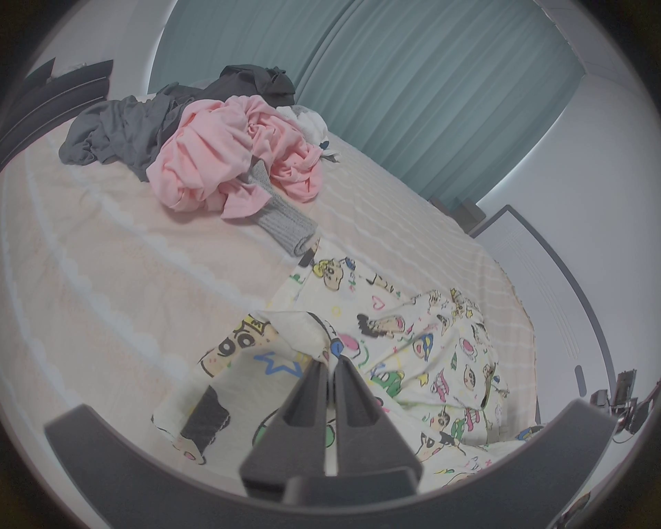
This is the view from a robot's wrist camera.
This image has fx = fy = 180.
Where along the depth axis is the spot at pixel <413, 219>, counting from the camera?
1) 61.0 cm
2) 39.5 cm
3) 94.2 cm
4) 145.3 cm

1

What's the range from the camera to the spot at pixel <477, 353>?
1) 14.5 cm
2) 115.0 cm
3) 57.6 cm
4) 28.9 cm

4

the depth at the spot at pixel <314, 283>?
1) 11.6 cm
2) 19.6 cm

2

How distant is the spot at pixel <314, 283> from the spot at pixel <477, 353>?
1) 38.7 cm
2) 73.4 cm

1

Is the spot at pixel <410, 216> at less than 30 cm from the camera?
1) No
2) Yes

1

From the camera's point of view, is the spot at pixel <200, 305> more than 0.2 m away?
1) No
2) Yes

1

